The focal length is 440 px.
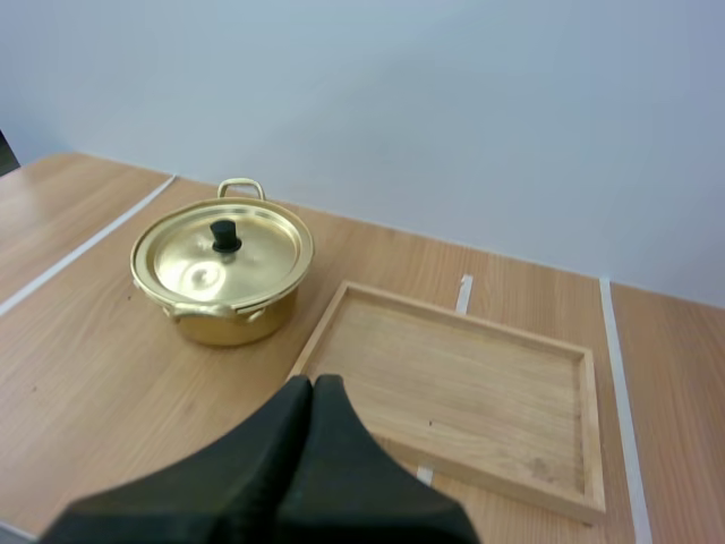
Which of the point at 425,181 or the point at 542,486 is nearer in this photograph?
the point at 542,486

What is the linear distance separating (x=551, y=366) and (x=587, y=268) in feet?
0.59

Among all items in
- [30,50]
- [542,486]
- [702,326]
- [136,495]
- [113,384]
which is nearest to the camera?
[136,495]

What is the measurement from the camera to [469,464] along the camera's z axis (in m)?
0.33

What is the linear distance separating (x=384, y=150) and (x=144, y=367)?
35.0 cm

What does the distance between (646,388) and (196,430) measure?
0.42m

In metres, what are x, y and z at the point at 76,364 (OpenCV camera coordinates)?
(-0.265, 0.081, 0.398)

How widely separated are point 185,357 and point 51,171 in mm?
437

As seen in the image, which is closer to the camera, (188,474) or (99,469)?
(188,474)

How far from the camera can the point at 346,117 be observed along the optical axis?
0.52 m

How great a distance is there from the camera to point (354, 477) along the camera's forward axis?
0.07 meters

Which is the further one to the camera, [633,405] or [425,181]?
[425,181]

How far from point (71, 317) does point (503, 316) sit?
45.1 centimetres

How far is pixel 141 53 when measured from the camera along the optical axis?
54.4cm

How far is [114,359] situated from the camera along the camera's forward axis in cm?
40.6

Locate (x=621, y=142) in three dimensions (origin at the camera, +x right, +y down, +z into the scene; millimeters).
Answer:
(259, -136, 439)

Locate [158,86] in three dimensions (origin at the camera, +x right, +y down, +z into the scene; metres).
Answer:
(-0.270, -0.248, 0.568)

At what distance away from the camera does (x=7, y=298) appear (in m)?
0.45

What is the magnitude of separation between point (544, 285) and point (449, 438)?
0.834 feet

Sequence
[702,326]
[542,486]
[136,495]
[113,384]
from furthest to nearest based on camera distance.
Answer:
[702,326], [113,384], [542,486], [136,495]

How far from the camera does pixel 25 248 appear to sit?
51.2cm

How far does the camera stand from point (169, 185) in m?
0.64

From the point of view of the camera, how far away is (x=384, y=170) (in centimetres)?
54.5
